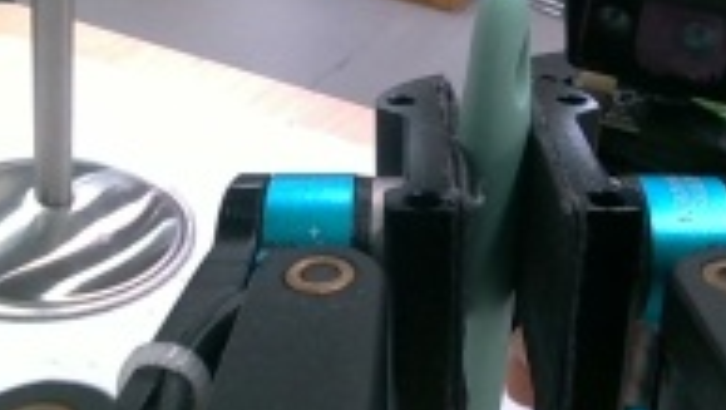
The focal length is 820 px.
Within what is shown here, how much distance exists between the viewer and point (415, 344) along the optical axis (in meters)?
0.09

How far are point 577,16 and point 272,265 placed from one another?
0.12 m

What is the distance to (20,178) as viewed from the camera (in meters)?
0.45

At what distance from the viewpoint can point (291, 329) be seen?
65 mm

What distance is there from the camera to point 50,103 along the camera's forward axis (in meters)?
0.39

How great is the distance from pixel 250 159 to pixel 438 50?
6.354 feet

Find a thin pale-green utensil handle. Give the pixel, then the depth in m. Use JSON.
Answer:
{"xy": [487, 220], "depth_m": 0.097}

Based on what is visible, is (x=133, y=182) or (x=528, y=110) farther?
(x=133, y=182)

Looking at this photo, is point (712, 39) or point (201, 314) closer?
point (201, 314)

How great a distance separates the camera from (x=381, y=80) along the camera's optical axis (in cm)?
215.7

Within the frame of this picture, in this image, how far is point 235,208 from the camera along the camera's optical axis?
0.09 metres

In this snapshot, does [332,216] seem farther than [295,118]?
No

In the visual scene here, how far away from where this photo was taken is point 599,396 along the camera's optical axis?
3.49 inches

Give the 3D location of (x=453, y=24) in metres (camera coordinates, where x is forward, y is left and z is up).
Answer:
(2.633, -0.300, 0.597)

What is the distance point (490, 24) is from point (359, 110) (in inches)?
21.20

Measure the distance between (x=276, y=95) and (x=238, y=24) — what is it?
5.774ft

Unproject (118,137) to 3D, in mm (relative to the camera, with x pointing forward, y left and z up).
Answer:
(536, 159, 45)

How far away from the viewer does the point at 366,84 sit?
6.905 feet
